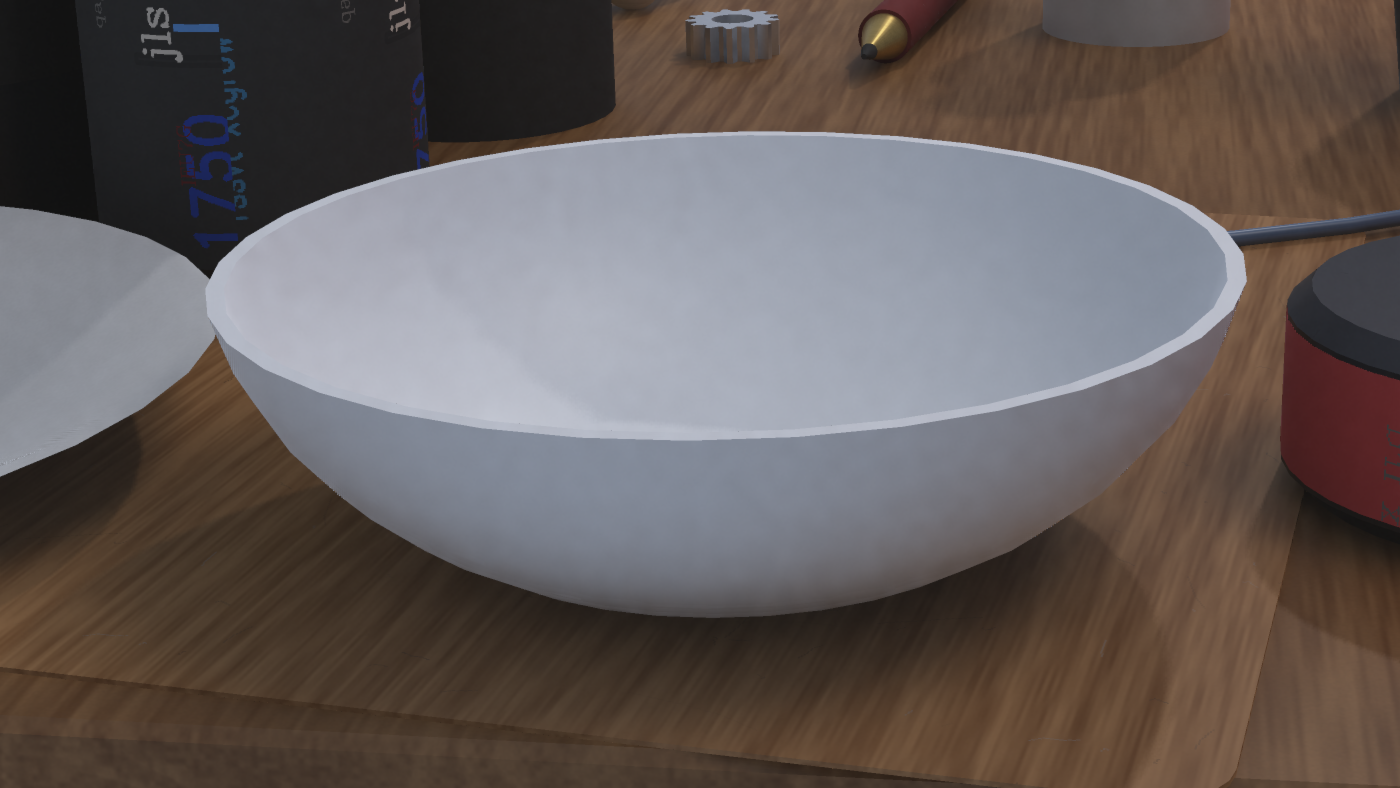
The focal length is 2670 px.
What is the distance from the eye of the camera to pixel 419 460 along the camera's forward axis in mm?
380

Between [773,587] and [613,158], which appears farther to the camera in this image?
[613,158]

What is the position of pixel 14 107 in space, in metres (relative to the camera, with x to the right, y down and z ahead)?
(-0.158, -0.066, 0.617)

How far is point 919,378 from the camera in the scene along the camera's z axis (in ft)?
1.620

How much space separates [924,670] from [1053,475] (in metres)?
0.038

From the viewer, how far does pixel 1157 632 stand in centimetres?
41.3

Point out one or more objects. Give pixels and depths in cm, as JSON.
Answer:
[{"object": "bowl", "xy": [727, 341], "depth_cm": 50.9}]

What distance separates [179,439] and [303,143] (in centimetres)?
9.9

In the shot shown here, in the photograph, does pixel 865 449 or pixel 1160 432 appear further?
pixel 1160 432

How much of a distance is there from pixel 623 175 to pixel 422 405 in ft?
0.226

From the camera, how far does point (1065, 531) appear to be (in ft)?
1.482

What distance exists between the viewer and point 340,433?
38.8cm

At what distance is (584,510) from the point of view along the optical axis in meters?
0.374

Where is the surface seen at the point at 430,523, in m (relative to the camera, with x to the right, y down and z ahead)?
(-0.040, 0.019, 0.393)

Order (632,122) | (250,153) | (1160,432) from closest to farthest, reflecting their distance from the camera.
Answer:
(1160,432) < (250,153) < (632,122)

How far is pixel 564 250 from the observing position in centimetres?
51.2

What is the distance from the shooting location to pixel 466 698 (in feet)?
1.306

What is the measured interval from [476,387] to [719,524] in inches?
4.92
